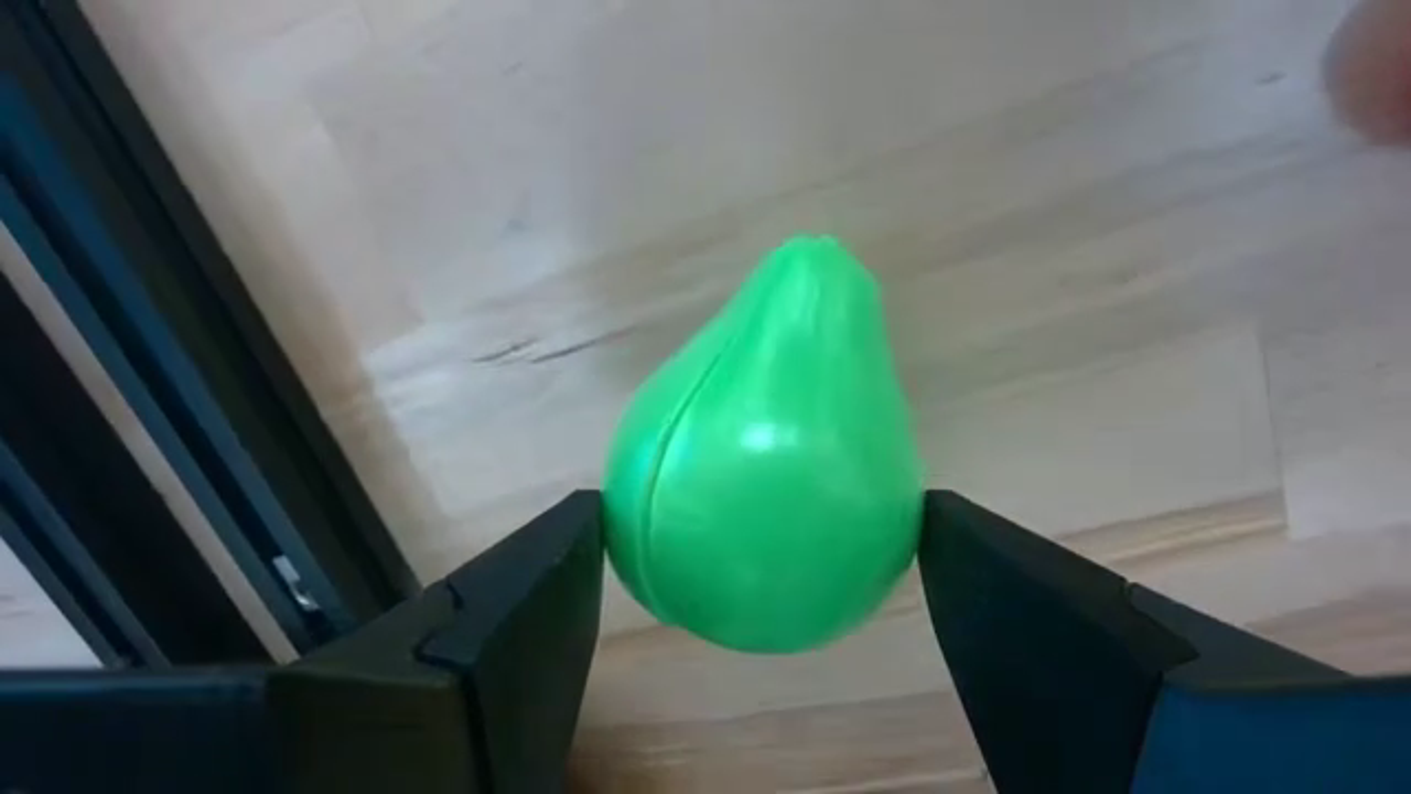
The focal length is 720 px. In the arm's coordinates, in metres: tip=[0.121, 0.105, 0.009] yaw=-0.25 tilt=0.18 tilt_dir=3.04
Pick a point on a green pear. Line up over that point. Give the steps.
Green pear: pixel (766, 451)
Going straight down, the gripper lands at: (777, 528)
Gap right in the image: about -0.001 m
Gap up in the image: about 0.017 m
Image right, in the arm's axes = (cos(yaw), sin(yaw)) = (cos(-0.25), sin(-0.25)) = (0.969, -0.247)
Image up, in the arm's axes = (-sin(yaw), cos(yaw)) = (0.247, 0.969)
Move = gap right * image right + gap up * image up = -0.001 * (0.969, -0.247) + 0.017 * (0.247, 0.969) = (0.003, 0.017) m
New position = tip + move = (0.121, 0.105) + (0.003, 0.017) = (0.124, 0.122) m
Distance to move = sqrt(0.003^2 + 0.017^2) = 0.017 m
Already lined up (within 0.02 m)? 0.017 < 0.02, so yes
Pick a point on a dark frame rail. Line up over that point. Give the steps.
Dark frame rail: pixel (155, 420)
Going straight down, the gripper lands at: (777, 528)
Gap right in the image: about -0.121 m
Gap up in the image: about 0.005 m
Image right, in the arm's axes = (cos(yaw), sin(yaw)) = (cos(-0.25), sin(-0.25)) = (0.969, -0.247)
Image up, in the arm's axes = (-sin(yaw), cos(yaw)) = (0.247, 0.969)
Move = gap right * image right + gap up * image up = -0.121 * (0.969, -0.247) + 0.005 * (0.247, 0.969) = (-0.116, 0.035) m
New position = tip + move = (0.121, 0.105) + (-0.116, 0.035) = (0.005, 0.140) m
Distance to move = sqrt((-0.116)^2 + 0.035^2) = 0.121 m
Already lined up (within 0.02 m)? 0.121 >= 0.02, so no
